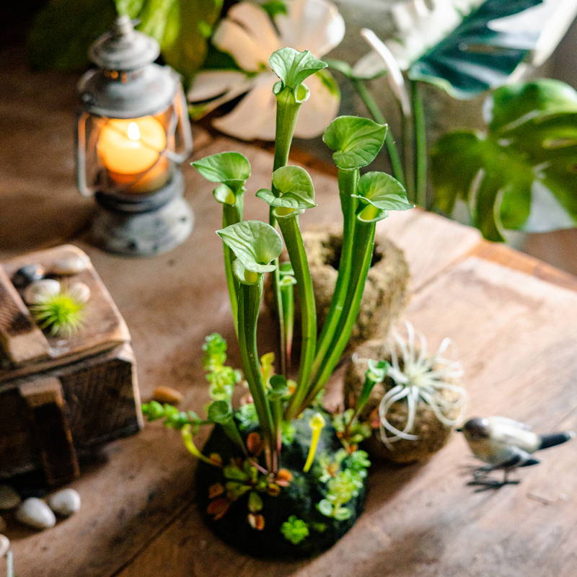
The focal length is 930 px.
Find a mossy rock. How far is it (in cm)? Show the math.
Pixel: (280, 503)
Endpoints: (197, 492), (363, 503)
Apparent size = sqrt((363 - 197)^2 + (503 - 492)^2) = 166 px
True size ≈ 12.3 cm
Distance = focal length * true size / apparent size = 930 * 12.3 / 166 = 68.9 cm
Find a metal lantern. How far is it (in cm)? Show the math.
Pixel: (133, 146)
Endpoints: (122, 16), (143, 254)
Apparent size = sqrt((143 - 122)^2 + (254 - 16)^2) = 239 px
True size ≈ 23.0 cm
Distance = focal length * true size / apparent size = 930 * 23.0 / 239 = 89.5 cm
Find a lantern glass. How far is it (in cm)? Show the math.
Pixel: (133, 150)
Endpoints: (81, 172), (189, 131)
Apparent size = sqrt((189 - 81)^2 + (172 - 131)^2) = 116 px
True size ≈ 11.1 cm
Distance = focal length * true size / apparent size = 930 * 11.1 / 116 = 89.0 cm
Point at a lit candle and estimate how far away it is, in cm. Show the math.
Pixel: (134, 153)
Endpoints: (117, 118), (152, 190)
Apparent size = sqrt((152 - 117)^2 + (190 - 118)^2) = 80 px
True size ≈ 7.7 cm
Distance = focal length * true size / apparent size = 930 * 7.7 / 80 = 89.5 cm
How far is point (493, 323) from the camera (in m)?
0.842
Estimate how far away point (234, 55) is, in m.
1.000
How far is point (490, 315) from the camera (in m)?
0.849
